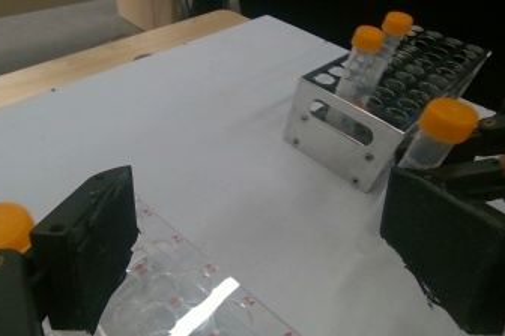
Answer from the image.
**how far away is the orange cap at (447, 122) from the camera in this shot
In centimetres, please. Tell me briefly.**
The camera sees the orange cap at (447, 122) at a depth of 14.2 cm.

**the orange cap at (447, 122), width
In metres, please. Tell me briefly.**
The span of the orange cap at (447, 122) from edge to edge is 0.021 m.

